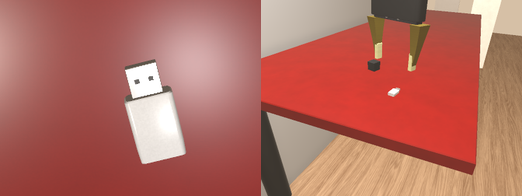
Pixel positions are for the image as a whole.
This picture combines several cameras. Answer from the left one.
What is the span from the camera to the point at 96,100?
6.68 inches

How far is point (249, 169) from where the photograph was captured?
18.1 cm

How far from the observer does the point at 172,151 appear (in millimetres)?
169

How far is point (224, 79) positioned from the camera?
16.8 centimetres

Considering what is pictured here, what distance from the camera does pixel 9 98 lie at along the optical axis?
0.169 metres

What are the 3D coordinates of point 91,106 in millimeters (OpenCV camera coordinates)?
(-16, 3, 170)

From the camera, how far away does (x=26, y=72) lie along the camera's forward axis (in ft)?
0.542

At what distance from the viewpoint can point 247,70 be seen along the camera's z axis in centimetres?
16.7

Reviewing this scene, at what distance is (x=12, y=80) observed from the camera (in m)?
0.166

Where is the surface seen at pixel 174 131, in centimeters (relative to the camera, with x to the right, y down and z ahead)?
(1.7, 1.2, 16.6)
